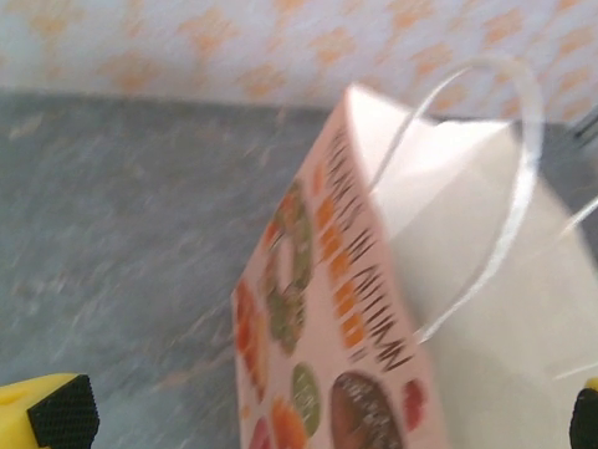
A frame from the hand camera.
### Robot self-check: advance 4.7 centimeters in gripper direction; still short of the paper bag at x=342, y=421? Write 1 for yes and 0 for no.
1

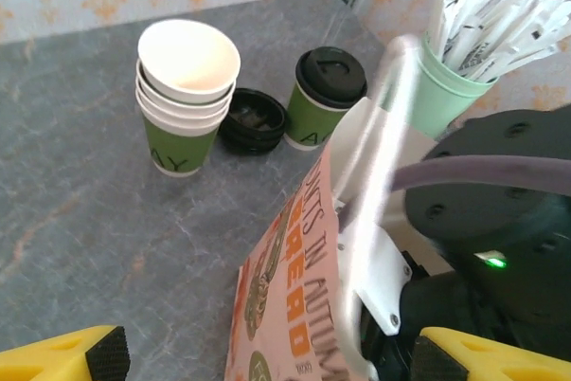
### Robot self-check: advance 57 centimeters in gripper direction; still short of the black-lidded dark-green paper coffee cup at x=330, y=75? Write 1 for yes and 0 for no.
0

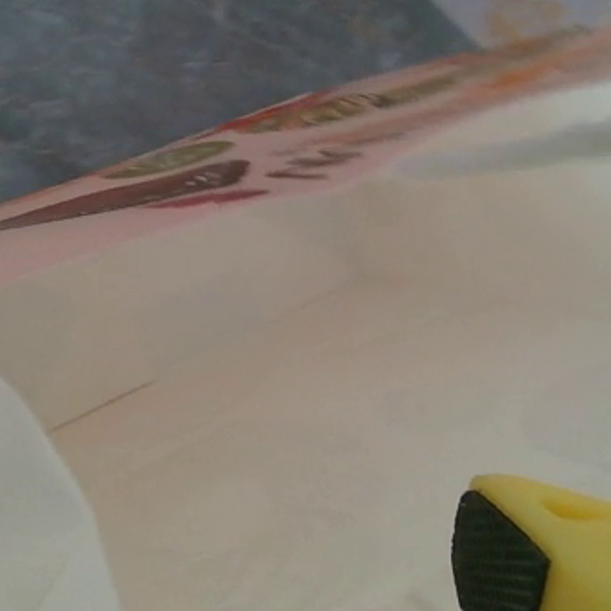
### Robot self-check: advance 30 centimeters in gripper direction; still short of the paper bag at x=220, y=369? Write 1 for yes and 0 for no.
0

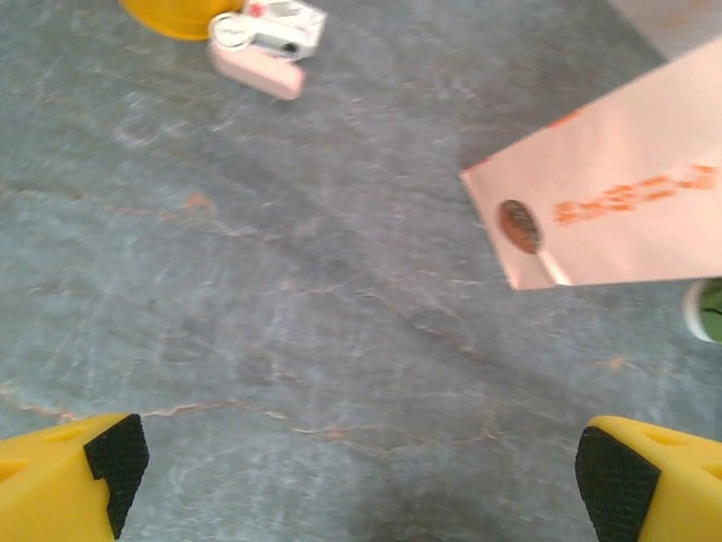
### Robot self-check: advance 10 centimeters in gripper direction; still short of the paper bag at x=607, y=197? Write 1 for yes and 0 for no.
1

